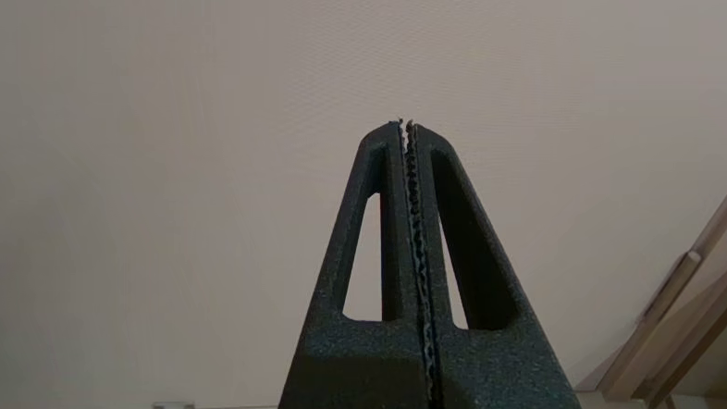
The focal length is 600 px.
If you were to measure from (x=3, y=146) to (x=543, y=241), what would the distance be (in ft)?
1.656

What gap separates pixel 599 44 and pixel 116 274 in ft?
1.581

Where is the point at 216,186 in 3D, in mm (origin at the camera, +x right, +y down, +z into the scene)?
(-127, -16, 514)

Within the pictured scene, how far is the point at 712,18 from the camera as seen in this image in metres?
0.453

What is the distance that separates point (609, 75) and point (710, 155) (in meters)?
0.161

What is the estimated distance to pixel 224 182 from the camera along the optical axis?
514 mm

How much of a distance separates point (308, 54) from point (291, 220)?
179mm

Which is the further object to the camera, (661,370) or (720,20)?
(661,370)

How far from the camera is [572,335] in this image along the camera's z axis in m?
0.768

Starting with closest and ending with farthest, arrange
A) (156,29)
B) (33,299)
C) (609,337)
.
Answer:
1. (156,29)
2. (33,299)
3. (609,337)

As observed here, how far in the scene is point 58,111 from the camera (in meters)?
0.440

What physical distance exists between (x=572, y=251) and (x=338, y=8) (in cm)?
38.1

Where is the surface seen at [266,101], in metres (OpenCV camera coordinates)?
(-0.074, -0.080, 0.458)

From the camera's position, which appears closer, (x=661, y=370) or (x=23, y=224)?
(x=23, y=224)

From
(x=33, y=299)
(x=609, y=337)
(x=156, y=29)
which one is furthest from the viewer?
(x=609, y=337)

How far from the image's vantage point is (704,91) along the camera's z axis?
0.505 meters

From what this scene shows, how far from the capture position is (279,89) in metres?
0.451

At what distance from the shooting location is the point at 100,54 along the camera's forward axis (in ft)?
1.346

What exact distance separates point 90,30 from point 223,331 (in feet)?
1.262

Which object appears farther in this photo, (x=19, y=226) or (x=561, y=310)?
(x=561, y=310)

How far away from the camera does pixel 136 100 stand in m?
0.441

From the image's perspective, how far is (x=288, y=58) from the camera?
0.433 metres

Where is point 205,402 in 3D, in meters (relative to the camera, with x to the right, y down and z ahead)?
(-0.207, 0.258, 0.792)
